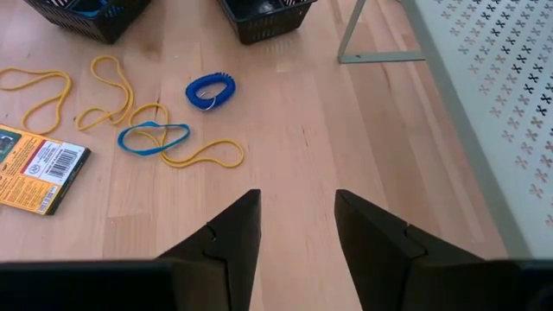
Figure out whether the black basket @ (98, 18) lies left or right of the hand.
Left
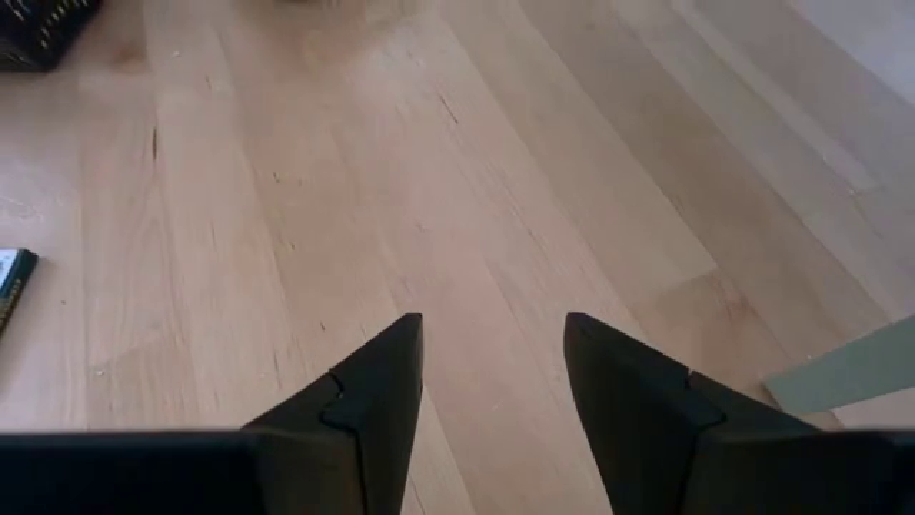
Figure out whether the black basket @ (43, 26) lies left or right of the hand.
Left
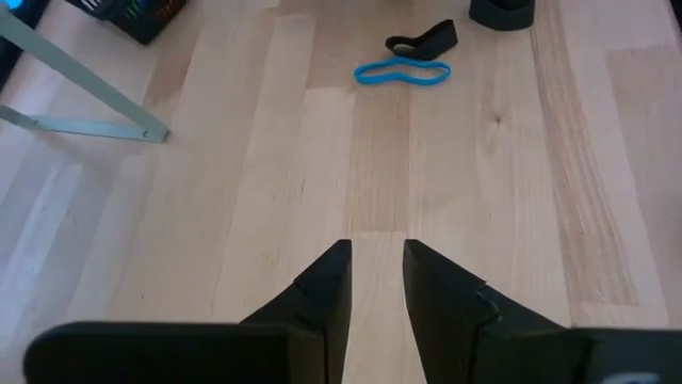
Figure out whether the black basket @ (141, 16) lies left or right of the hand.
Left
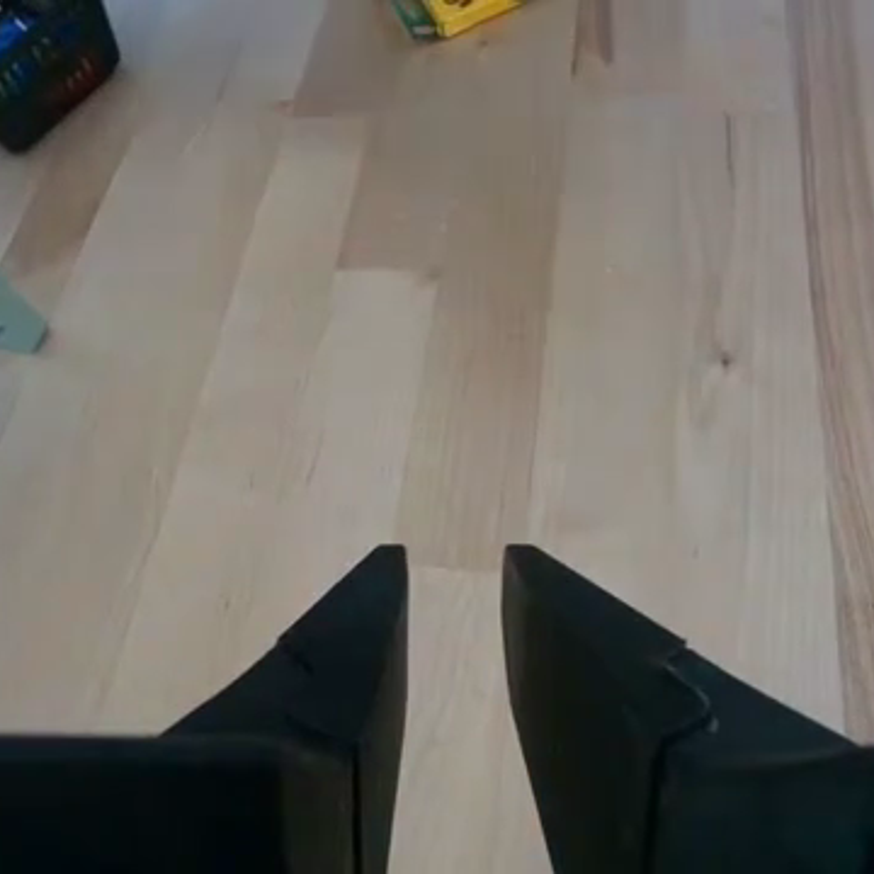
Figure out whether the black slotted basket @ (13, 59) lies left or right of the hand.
Left
